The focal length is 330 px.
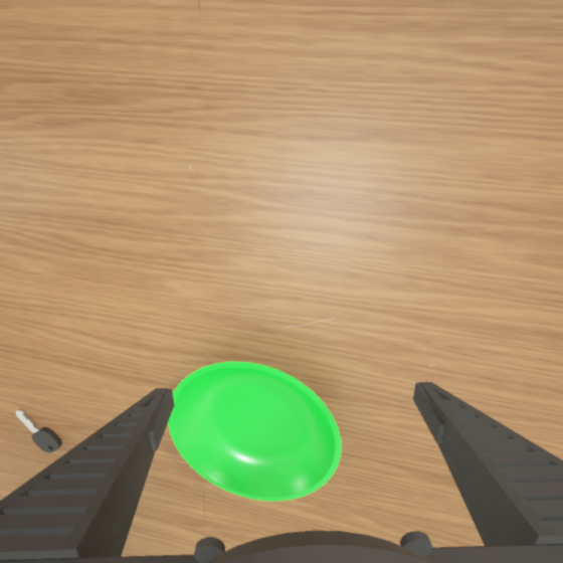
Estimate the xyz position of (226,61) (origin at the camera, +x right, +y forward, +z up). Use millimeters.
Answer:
(-22, 131, 87)

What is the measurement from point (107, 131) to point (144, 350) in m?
0.116

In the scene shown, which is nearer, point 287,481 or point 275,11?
point 275,11

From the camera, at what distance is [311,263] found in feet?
0.507

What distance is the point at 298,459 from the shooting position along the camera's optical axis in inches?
7.53

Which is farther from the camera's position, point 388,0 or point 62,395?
point 62,395

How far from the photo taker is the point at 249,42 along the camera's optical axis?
5.01 inches

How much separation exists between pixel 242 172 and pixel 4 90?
117 mm

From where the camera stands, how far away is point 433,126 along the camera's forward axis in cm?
12.6

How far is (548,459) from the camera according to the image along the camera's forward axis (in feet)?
0.267

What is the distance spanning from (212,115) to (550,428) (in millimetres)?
215

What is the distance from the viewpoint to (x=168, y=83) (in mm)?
138

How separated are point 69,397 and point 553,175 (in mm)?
284

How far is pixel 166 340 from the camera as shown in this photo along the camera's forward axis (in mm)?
187

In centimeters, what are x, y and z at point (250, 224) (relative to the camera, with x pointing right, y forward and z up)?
(-1.4, 15.3, 2.6)

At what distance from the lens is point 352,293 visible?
0.512ft

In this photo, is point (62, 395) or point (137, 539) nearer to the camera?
point (62, 395)
